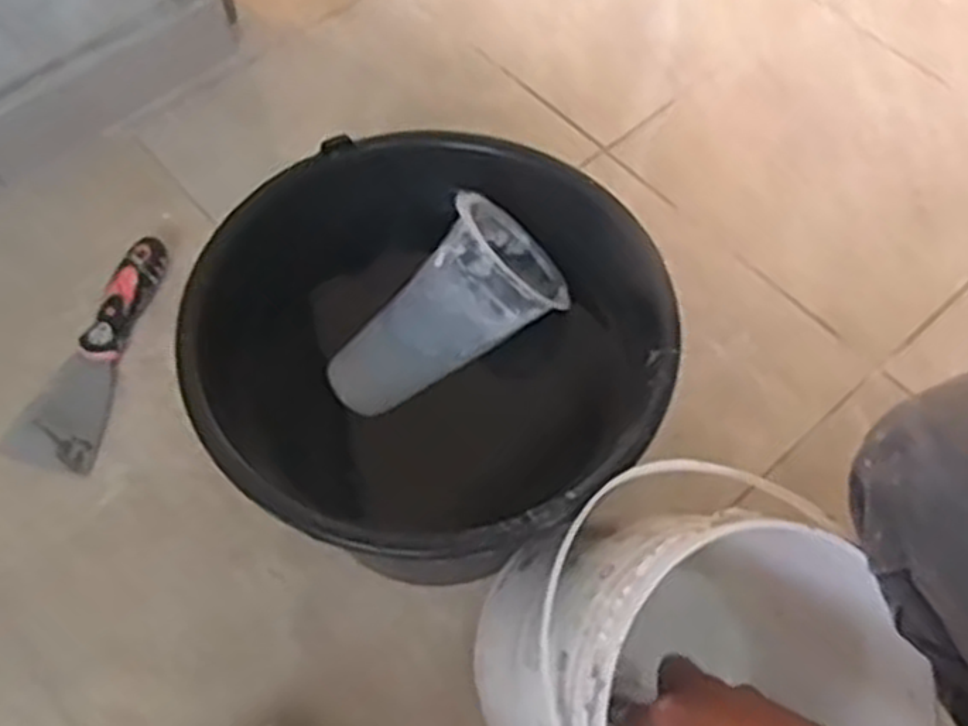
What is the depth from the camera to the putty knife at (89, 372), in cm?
76.9
